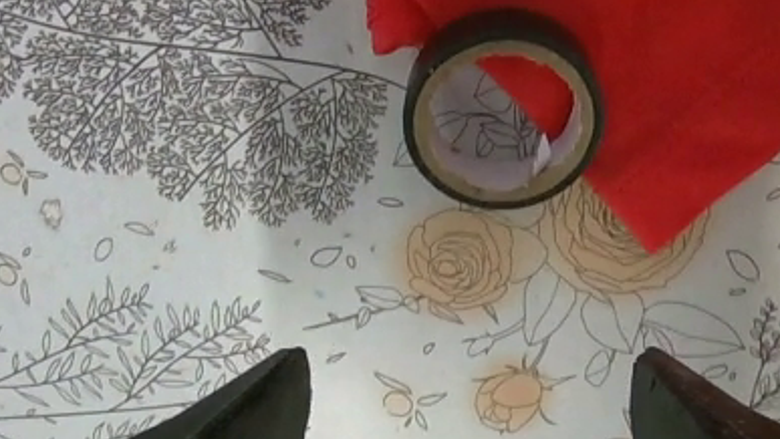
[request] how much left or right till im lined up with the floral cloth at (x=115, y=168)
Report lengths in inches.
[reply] Roughly 3.5 inches to the left.
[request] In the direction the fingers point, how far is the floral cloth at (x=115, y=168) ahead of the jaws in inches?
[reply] Roughly 2.5 inches ahead of the tips.
